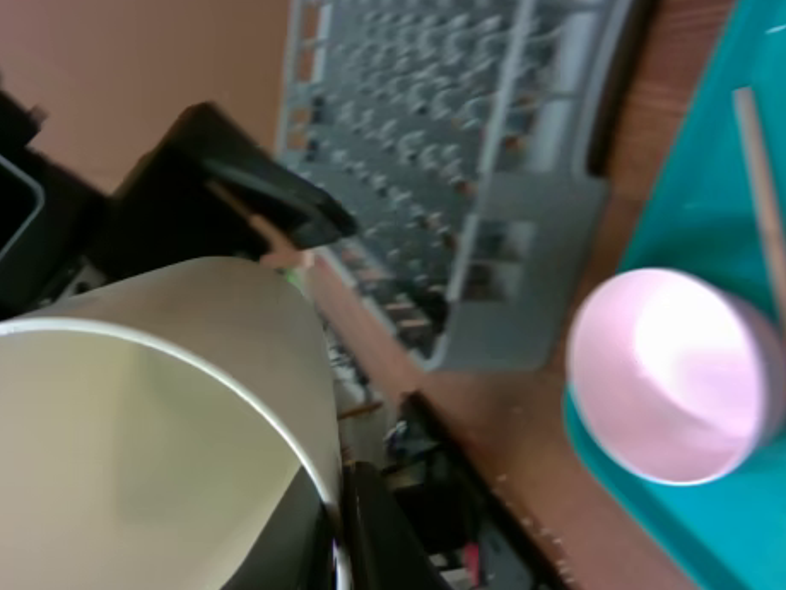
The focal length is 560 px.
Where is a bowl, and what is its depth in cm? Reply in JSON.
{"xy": [680, 394], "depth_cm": 34.1}
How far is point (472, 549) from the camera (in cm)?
50.4
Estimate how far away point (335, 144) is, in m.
0.761
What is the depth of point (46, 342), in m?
0.105
